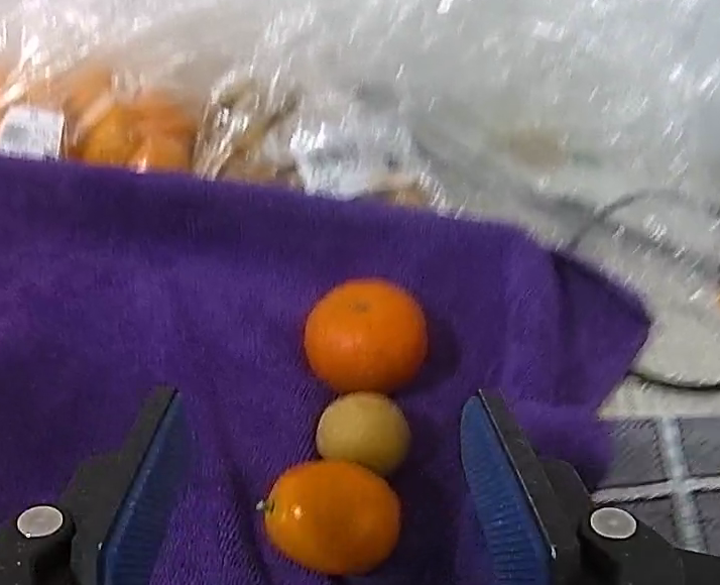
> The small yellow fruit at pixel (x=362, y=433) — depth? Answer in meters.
0.174 m
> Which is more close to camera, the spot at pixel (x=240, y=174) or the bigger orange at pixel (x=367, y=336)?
the bigger orange at pixel (x=367, y=336)
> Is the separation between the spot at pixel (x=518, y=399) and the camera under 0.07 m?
no
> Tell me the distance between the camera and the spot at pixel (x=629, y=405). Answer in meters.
0.215 m
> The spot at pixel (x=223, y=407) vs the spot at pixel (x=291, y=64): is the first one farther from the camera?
no
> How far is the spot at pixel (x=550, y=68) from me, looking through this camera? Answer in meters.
0.287 m
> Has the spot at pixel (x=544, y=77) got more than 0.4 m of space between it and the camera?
no
